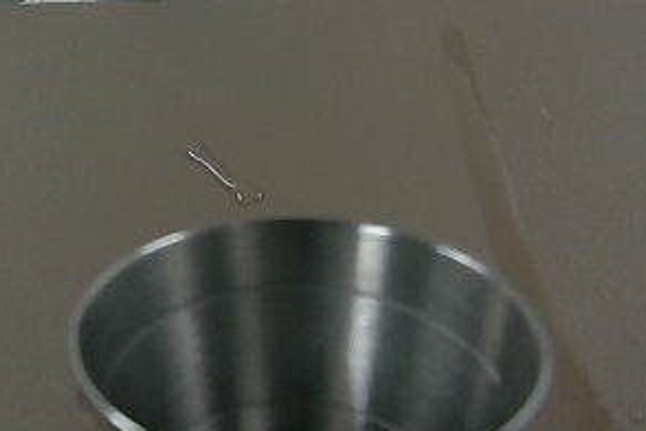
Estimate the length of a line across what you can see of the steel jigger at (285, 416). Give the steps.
Physical size ≈ 7.2 cm
Edge pixels: (102, 416), (532, 416)
Size in the image = 532 − 102 = 430 px
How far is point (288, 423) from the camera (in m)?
0.208
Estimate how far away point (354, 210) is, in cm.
32.6
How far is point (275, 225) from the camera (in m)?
0.212
